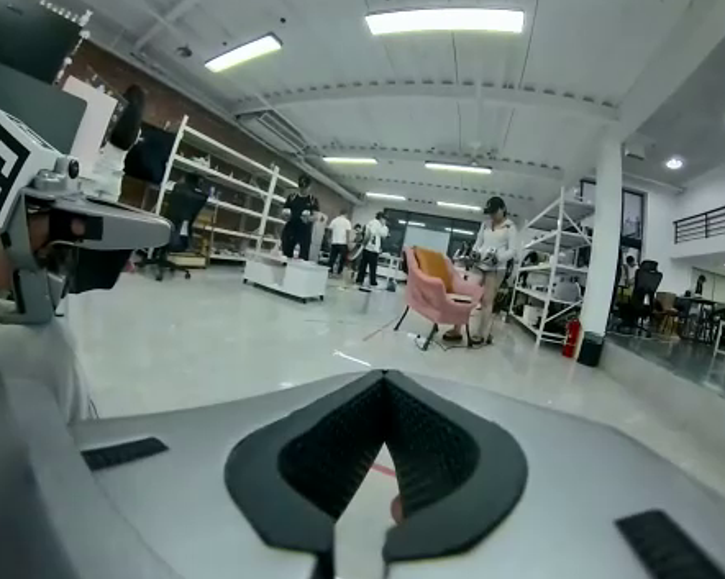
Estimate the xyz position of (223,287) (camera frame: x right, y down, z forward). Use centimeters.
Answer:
(-159.6, 1.5, 270.9)

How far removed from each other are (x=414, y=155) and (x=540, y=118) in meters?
2.447

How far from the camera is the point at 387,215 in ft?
17.407

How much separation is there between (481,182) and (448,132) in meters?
1.703

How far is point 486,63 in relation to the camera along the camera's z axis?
172.9cm

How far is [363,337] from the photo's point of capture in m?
2.131

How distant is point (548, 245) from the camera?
10.248 ft

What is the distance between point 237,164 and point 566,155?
18.691ft

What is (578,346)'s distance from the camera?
2.196m

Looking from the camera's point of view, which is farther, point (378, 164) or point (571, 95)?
point (378, 164)

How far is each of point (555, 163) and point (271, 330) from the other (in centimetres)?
491.5

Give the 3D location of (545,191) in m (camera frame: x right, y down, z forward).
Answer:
(3.932, -2.021, 4.207)

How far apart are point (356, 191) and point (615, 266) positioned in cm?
486.4

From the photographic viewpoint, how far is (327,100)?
2851 mm

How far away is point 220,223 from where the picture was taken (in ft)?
13.645

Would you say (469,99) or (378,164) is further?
(378,164)

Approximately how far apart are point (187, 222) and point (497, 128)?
14.134ft

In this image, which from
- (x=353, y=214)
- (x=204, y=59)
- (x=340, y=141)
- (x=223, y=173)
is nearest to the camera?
(x=204, y=59)

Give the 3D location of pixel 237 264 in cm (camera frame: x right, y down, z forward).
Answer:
(-235.5, -41.0, 442.1)

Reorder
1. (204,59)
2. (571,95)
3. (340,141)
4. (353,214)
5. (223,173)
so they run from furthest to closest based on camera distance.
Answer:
(353,214), (340,141), (223,173), (204,59), (571,95)

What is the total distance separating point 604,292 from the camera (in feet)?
6.674

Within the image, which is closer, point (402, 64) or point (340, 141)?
point (402, 64)

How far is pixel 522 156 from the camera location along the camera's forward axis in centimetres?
338.6
